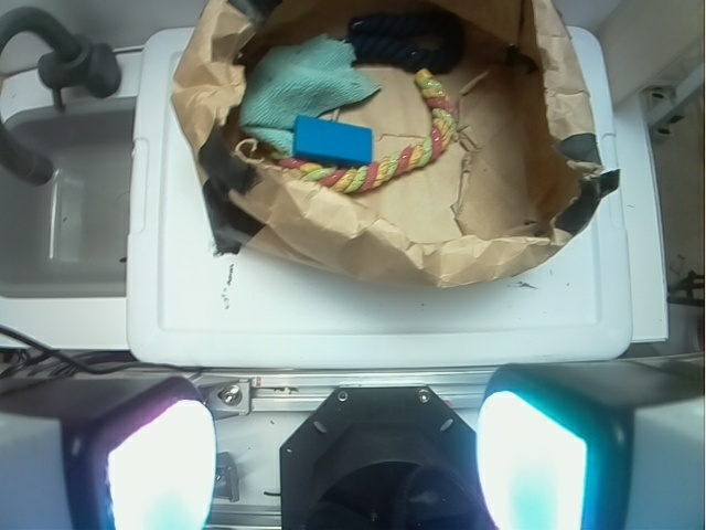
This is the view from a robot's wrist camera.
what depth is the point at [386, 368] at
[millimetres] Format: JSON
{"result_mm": 326}
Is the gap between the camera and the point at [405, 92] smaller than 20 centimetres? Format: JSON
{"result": false}
